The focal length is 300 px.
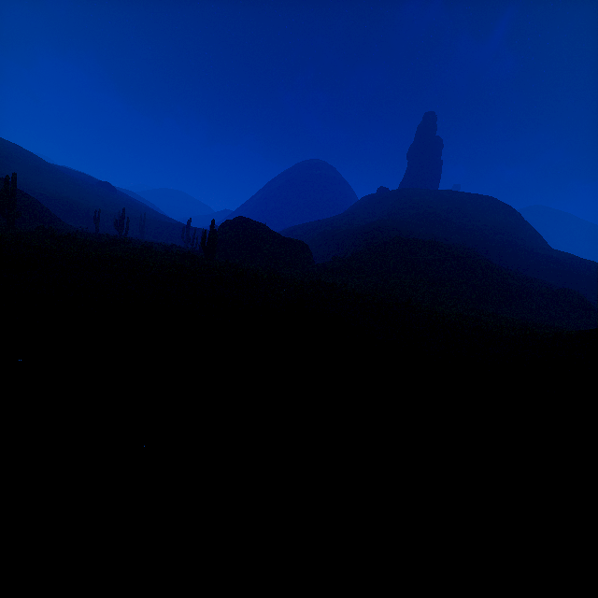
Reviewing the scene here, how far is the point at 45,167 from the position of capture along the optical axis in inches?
2549

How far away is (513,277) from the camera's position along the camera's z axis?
1324 inches

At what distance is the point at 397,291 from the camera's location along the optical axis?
2319 centimetres

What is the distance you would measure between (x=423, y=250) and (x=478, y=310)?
494 inches

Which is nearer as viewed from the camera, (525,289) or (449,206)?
(525,289)

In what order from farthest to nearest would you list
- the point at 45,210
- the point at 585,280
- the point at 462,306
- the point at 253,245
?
the point at 585,280 → the point at 45,210 → the point at 253,245 → the point at 462,306

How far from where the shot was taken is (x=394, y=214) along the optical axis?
61.2m

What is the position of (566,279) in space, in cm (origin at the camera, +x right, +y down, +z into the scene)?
(4012, -287, 4481)

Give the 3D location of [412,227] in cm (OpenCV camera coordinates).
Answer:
(1959, -1233, 5159)

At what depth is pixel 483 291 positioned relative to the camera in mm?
28438

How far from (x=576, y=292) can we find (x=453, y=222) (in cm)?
2829

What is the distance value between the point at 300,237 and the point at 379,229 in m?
24.2

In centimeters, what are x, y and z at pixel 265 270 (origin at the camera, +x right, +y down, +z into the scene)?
(-243, -209, 2192)

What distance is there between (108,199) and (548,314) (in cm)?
8820

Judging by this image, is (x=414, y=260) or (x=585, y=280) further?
(x=585, y=280)

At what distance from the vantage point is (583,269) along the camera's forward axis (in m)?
47.4

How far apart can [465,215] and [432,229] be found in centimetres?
1394

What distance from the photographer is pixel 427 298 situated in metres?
22.9

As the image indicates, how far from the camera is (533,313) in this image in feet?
88.7

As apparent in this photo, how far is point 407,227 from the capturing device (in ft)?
164

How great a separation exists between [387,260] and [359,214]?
45289 mm

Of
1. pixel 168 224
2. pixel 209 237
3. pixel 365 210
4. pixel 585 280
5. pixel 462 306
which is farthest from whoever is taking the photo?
pixel 365 210
